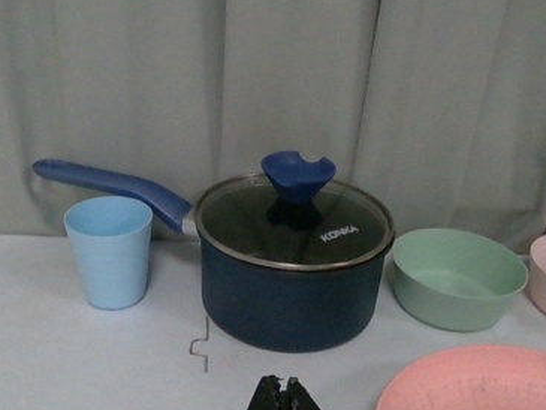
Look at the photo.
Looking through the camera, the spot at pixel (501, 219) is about 649 mm away.
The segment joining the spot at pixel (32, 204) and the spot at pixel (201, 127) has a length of 200 mm.
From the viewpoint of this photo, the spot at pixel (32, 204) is 602 mm away.
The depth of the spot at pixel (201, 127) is 563 mm.
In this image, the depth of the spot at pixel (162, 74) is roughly 533 mm.
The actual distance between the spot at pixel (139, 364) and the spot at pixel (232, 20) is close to 294 mm.
